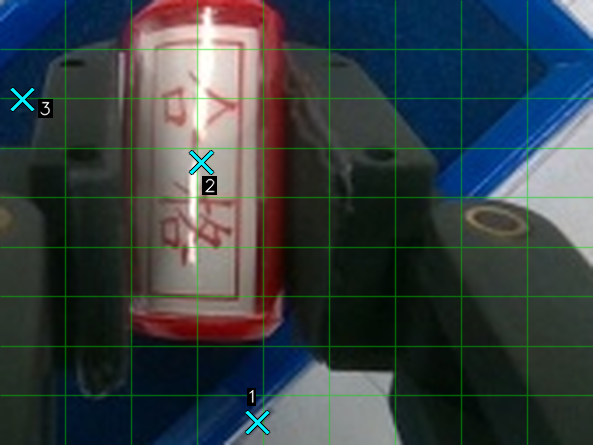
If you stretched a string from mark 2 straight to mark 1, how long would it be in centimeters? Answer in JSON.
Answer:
{"value_cm": 5.3}
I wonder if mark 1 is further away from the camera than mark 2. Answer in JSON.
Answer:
{"value": true}
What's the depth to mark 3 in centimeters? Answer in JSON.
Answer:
{"value_cm": 12.6}
